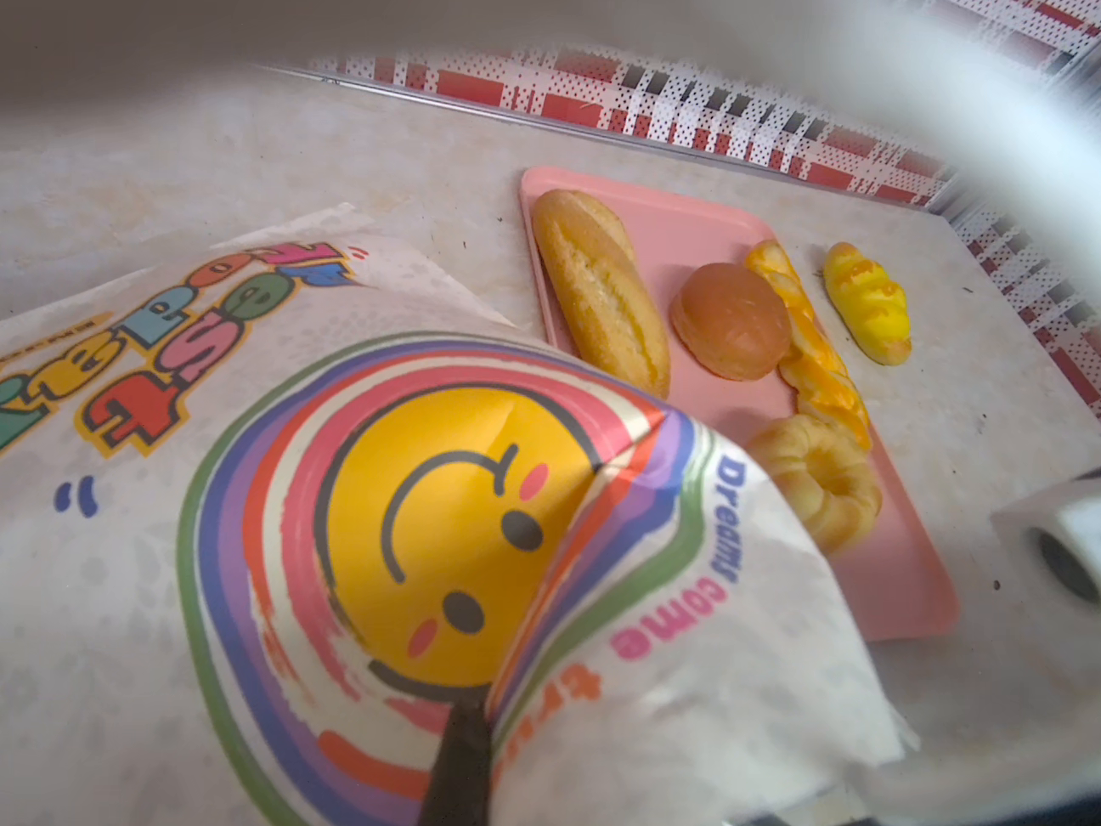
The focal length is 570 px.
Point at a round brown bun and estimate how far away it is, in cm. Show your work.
Position in the image: (727, 312)
Opposite edges: (689, 278), (776, 365)
Size in pixels = √((776 − 689)² + (365 − 278)²) = 123 px
Real size ≈ 8.8 cm
Depth = focal length × real size ÷ size in pixels = 570 × 8.8 ÷ 123 = 40.8 cm
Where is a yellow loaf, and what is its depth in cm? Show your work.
Position in the image: (869, 301)
Opposite edges: (837, 245), (905, 358)
Size in pixels = √((905 − 837)² + (358 − 245)²) = 132 px
Real size ≈ 12.0 cm
Depth = focal length × real size ÷ size in pixels = 570 × 12.0 ÷ 132 = 51.8 cm
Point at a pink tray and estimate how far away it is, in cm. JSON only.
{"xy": [892, 574], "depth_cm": 39.6}
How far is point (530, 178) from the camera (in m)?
0.493
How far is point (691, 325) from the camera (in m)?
0.430
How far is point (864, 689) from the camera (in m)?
0.086
